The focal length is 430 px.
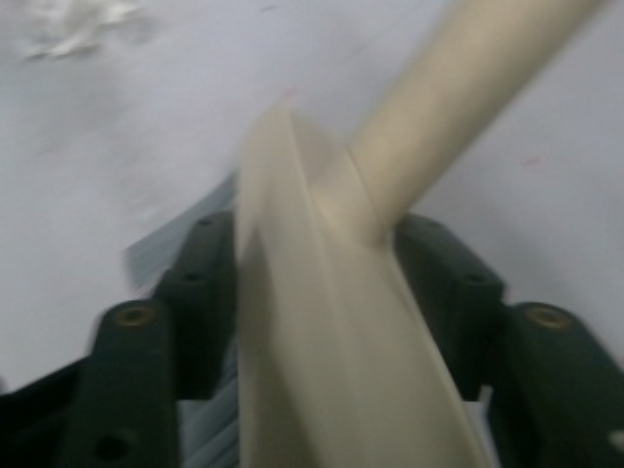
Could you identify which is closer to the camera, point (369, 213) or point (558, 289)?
point (369, 213)

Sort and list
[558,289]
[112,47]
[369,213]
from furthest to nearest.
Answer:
[112,47] → [558,289] → [369,213]

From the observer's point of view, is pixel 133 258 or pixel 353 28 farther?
pixel 353 28

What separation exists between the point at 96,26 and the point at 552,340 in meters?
0.240

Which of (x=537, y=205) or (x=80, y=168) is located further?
(x=80, y=168)

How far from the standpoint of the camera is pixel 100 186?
0.605ft

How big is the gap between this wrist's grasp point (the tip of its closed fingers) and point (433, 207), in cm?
7.3

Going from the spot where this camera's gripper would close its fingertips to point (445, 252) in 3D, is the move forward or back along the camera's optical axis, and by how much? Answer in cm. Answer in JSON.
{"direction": "back", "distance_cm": 2.8}

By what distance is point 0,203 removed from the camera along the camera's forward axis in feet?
0.614

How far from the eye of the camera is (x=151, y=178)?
18.3cm

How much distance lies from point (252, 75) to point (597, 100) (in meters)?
0.141

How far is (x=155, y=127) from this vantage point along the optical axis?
19.0 centimetres

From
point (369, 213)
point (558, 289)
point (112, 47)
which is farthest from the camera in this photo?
point (112, 47)

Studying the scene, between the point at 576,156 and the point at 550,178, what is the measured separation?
1.3 cm

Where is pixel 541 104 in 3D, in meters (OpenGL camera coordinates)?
(0.090, 0.051, -0.174)

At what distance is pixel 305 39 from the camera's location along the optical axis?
0.195 metres

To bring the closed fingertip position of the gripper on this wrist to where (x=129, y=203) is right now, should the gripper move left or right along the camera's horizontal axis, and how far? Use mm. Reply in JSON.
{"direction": "left", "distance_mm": 80}

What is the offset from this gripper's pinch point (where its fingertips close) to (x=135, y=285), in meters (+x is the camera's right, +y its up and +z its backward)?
(-0.073, -0.015, -0.057)

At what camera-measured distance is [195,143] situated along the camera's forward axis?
0.185 metres

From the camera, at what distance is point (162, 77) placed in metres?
0.197

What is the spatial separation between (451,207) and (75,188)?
0.163 metres

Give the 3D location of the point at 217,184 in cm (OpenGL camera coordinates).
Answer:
(-4.1, 2.1, -17.9)

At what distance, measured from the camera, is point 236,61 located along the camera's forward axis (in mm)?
196

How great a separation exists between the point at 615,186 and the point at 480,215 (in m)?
0.048

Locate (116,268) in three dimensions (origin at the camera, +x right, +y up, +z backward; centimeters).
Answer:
(-8.3, -1.4, -17.2)

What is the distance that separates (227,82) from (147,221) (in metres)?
0.073

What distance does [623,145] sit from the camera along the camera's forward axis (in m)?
0.166
